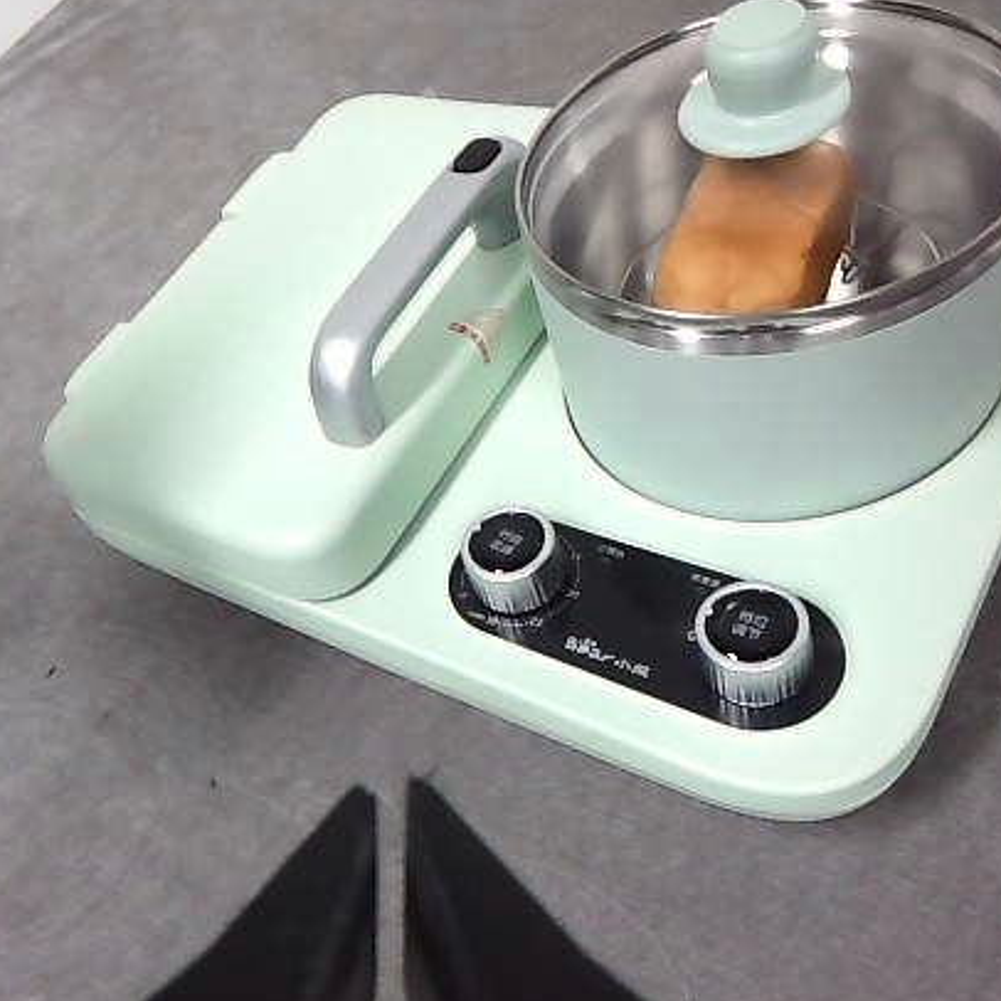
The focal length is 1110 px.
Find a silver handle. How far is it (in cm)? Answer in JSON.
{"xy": [395, 265], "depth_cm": 41.0}
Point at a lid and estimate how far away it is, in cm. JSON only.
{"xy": [772, 122], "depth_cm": 32.9}
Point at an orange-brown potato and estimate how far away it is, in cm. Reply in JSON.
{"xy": [755, 228], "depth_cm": 34.7}
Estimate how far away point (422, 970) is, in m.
0.104
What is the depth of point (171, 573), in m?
0.478
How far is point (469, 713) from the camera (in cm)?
43.4
